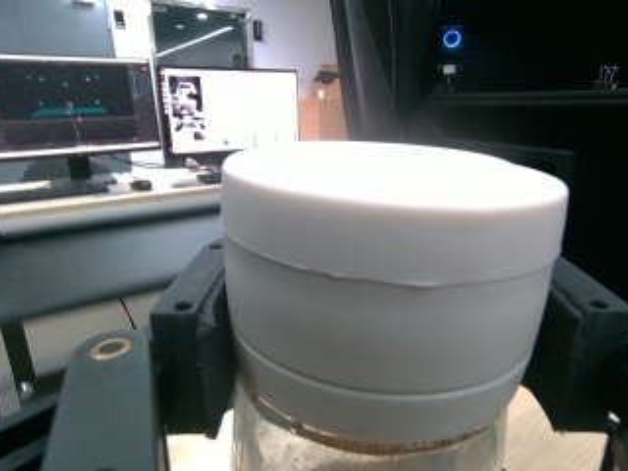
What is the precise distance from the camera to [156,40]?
335.0 centimetres

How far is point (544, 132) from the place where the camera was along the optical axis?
1.279 metres

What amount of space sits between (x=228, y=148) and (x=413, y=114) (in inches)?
31.97

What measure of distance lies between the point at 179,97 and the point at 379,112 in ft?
2.680

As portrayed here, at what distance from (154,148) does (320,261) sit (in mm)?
1891

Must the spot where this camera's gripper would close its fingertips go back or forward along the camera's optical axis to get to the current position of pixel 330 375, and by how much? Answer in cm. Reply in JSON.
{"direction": "back", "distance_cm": 5.1}

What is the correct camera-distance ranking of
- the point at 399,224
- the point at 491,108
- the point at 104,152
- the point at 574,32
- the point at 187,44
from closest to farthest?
the point at 399,224 → the point at 574,32 → the point at 491,108 → the point at 104,152 → the point at 187,44

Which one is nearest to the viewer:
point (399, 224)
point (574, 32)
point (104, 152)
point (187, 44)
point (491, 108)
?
point (399, 224)

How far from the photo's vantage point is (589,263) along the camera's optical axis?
1262 millimetres

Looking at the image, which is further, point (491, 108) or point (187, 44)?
point (187, 44)

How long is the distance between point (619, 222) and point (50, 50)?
11.261 feet

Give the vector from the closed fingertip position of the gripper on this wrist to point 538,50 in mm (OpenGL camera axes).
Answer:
(649, 554, -1115)

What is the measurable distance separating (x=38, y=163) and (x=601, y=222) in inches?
86.20

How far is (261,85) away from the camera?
6.202ft

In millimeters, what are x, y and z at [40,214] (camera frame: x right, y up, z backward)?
(-828, 62, -1317)

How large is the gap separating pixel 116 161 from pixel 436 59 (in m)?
1.361

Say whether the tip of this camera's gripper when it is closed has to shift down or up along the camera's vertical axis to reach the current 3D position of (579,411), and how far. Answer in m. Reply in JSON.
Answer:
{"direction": "down", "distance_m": 0.022}

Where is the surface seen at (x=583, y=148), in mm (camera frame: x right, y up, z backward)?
(775, 251, -1191)

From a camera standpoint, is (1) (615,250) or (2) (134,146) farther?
(2) (134,146)

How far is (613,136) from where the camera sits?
3.638 feet

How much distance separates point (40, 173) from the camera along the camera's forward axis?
6.304ft

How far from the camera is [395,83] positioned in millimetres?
1533

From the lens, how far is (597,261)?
1.236 m

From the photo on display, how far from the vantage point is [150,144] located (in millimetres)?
1776

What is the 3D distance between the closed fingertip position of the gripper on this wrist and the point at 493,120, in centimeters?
148.8

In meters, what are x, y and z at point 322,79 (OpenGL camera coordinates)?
(0.085, 1.435, -3.929)

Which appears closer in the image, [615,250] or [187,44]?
[615,250]
